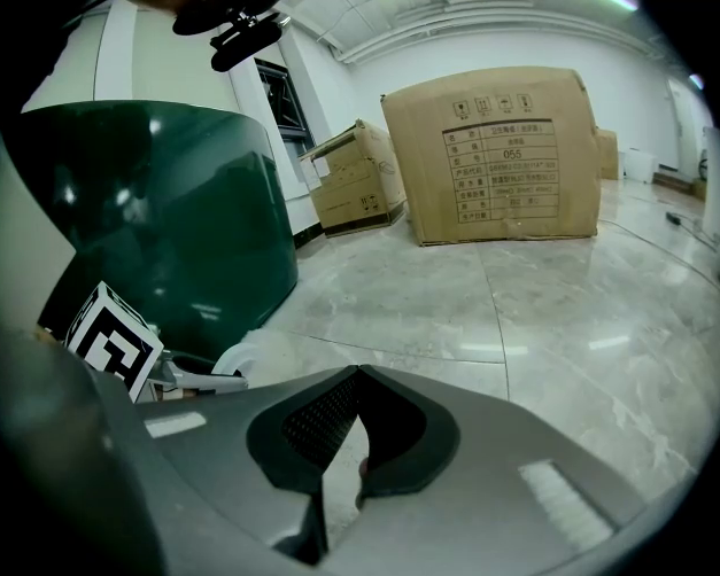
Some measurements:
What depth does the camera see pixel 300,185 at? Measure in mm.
1116 millimeters

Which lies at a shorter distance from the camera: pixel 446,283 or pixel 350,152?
pixel 446,283

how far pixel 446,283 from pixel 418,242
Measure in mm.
268 millimeters

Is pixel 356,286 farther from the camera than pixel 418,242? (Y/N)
N

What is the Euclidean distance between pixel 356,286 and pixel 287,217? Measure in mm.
337 millimeters

